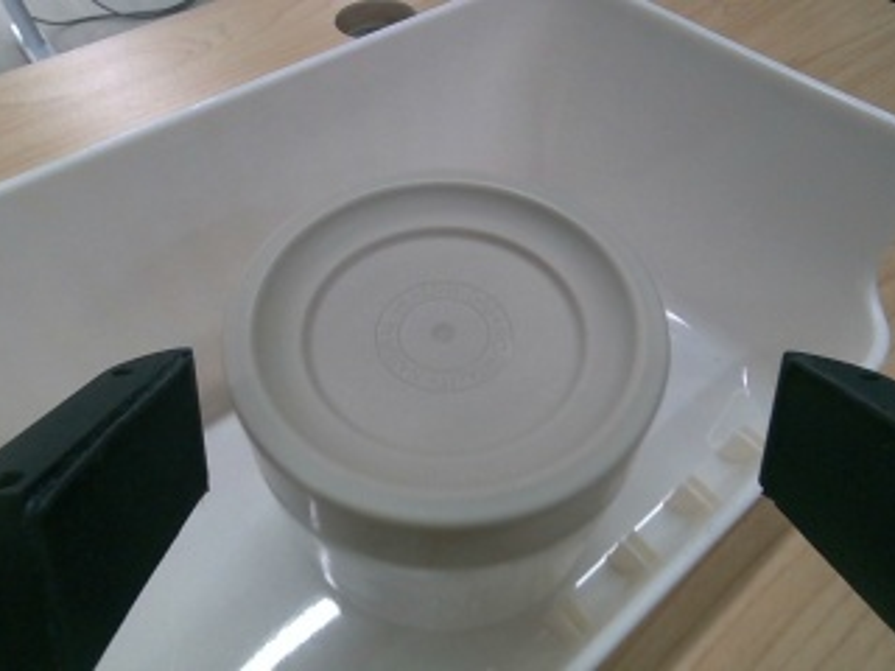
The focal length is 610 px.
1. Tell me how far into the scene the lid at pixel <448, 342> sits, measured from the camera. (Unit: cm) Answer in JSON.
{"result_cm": 11.1}
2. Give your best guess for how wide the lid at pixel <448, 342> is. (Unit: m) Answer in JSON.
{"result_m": 0.074}
